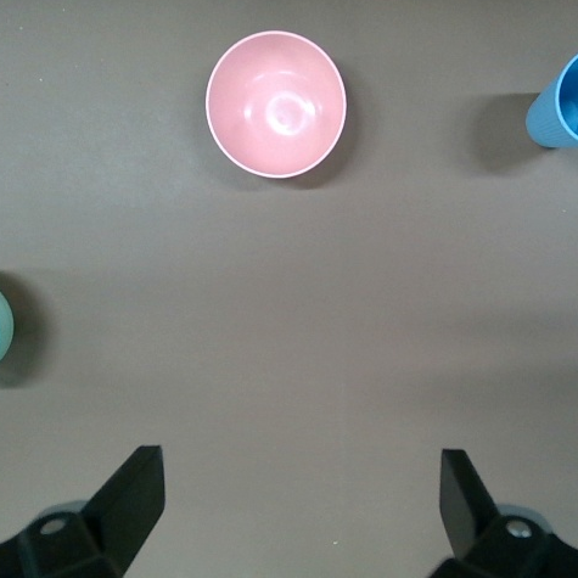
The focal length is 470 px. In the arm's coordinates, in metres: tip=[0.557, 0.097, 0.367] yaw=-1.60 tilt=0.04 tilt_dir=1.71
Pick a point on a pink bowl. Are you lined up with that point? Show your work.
Pink bowl: at (276, 90)
Spot straight below the gripper: (339, 300)
Gap right in the image ≈ -0.062 m
Gap up in the image ≈ 0.221 m
Image right, in the arm's axes = (cos(yaw), sin(yaw)) = (cos(-1.60), sin(-1.60)) = (-0.029, -1.000)
Image up, in the arm's axes = (-sin(yaw), cos(yaw)) = (1.000, -0.029)
Move = gap right * image right + gap up * image up = -0.062 * (-0.029, -1.000) + 0.221 * (1.000, -0.029) = (0.223, 0.056) m
New position = tip + move = (0.557, 0.097) + (0.223, 0.056) = (0.780, 0.153) m
Distance to move = sqrt(0.223^2 + 0.056^2) = 0.230 m
Lined up (within 0.02 m)? 0.230 >= 0.02, so no
